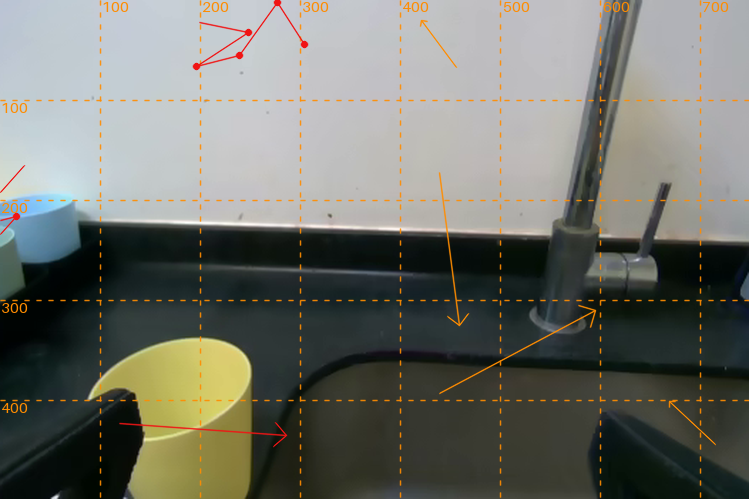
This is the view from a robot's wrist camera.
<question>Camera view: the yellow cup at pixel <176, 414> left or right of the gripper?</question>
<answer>left</answer>
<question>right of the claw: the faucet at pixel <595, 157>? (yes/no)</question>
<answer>yes</answer>
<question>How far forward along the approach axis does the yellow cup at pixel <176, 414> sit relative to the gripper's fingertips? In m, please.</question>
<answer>0.118</answer>
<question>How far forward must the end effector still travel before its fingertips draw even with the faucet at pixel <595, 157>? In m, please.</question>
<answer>0.286</answer>
